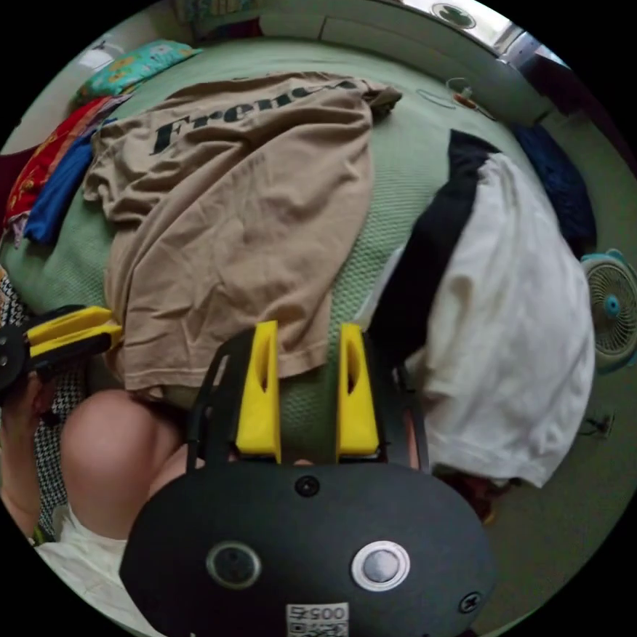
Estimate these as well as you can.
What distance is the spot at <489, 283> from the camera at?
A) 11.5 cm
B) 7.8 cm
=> A) 11.5 cm
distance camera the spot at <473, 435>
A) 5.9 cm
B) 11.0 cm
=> B) 11.0 cm
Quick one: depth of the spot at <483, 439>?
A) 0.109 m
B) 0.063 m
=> A) 0.109 m
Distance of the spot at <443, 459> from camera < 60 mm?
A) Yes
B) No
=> B) No
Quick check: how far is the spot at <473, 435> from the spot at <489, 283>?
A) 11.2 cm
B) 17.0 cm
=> A) 11.2 cm
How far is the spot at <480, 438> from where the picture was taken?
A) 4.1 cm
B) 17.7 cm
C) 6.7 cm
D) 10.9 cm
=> D) 10.9 cm
